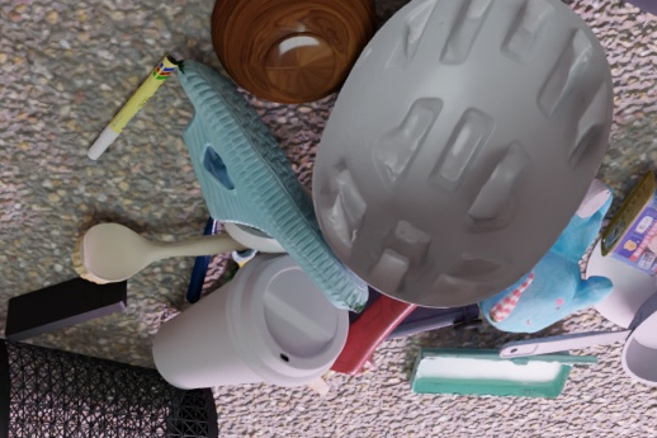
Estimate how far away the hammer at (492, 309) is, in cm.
112.9
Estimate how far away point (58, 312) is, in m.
1.213
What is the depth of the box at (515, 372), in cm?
134.0
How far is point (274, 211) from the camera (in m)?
1.116
